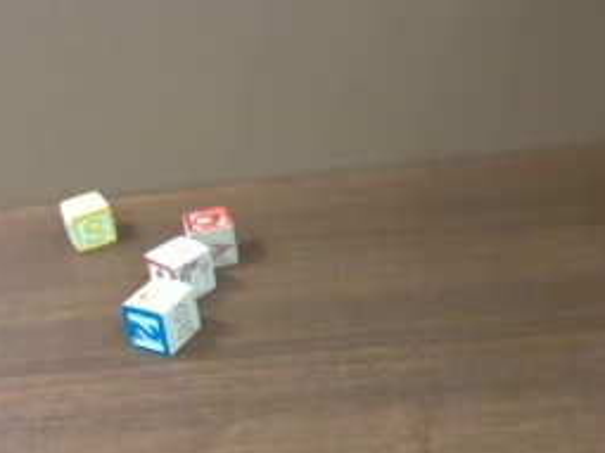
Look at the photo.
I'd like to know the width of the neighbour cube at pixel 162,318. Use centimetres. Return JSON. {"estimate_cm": 4.6}
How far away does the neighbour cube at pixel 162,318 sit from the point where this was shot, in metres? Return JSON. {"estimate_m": 0.428}
